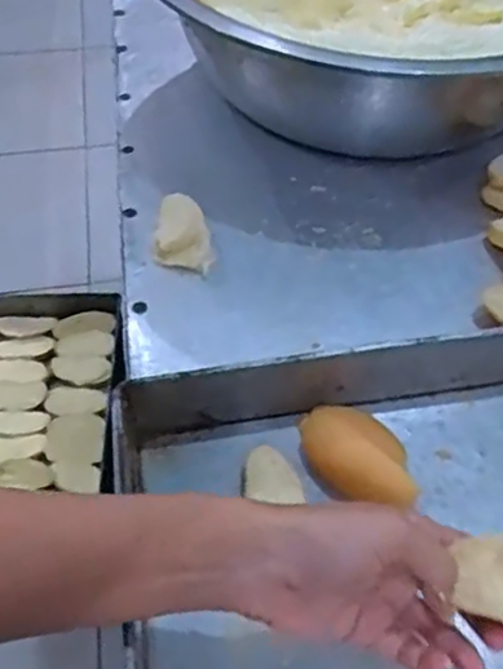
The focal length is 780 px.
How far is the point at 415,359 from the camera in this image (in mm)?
524

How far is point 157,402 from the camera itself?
510 mm

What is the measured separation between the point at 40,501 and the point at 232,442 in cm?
18.2

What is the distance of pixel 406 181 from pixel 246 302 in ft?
0.680

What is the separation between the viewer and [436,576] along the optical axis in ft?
1.230

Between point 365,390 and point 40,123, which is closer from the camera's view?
point 365,390

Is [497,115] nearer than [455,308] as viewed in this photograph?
No

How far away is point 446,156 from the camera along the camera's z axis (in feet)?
2.354

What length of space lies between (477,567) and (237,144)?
1.477 ft

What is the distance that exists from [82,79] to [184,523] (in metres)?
1.570

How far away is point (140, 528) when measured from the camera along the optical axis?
0.375 metres

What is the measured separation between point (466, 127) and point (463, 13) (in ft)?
0.328

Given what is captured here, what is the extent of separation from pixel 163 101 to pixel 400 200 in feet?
0.857

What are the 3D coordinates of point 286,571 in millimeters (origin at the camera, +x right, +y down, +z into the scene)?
(16, 109, 374)

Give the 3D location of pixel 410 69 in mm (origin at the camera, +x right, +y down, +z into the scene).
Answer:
(118, -196, 557)

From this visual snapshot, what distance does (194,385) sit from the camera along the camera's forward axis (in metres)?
0.504

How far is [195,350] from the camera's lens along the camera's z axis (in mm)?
592

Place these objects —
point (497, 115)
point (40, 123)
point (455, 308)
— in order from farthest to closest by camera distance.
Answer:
point (40, 123) > point (497, 115) > point (455, 308)

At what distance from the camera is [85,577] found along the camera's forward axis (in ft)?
1.217

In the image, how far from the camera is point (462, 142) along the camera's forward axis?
2.334 ft

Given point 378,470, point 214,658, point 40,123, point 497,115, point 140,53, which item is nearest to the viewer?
point 214,658

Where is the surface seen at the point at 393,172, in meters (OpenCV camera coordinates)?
(0.133, -0.152, 0.714)
